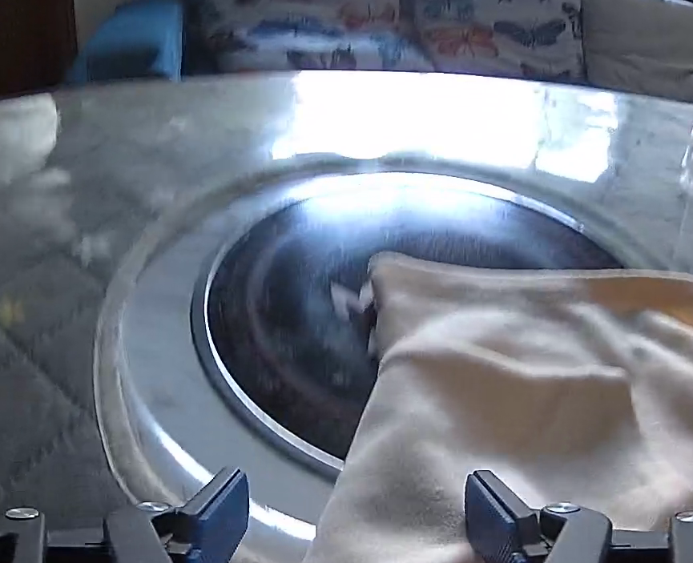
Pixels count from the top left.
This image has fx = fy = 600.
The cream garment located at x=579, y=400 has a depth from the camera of 0.19 m.
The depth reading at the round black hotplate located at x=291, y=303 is 0.27 m.
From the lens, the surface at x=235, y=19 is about 1.53 m away.
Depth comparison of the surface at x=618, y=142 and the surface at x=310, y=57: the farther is the surface at x=310, y=57.
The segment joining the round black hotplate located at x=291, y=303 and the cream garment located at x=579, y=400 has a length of 0.14 m.
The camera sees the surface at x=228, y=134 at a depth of 0.42 m.
